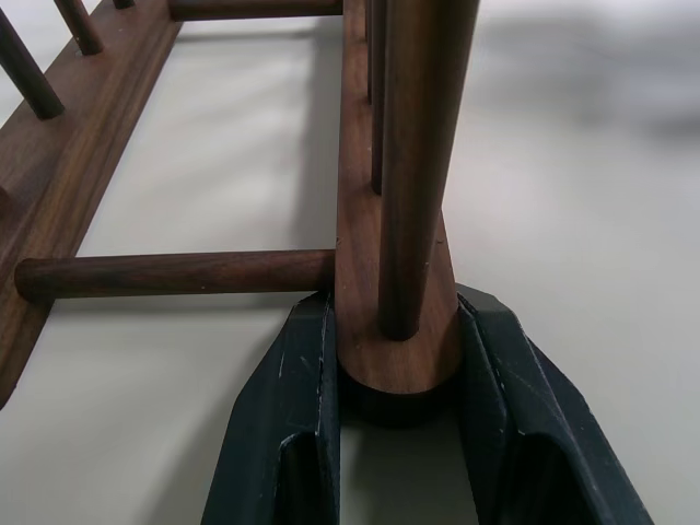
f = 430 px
<question>So how far away from us is pixel (153, 406) in this picture? Give it in centimeters.</question>
<answer>9.2 centimetres.</answer>
<question>Distance from camera to pixel (186, 440): does it exceed 14 centimetres? (Y/N)</question>
<answer>N.</answer>
<question>What's the range from the camera to pixel (301, 197)? Give it in centimeters.</question>
<answer>13.0 centimetres.</answer>
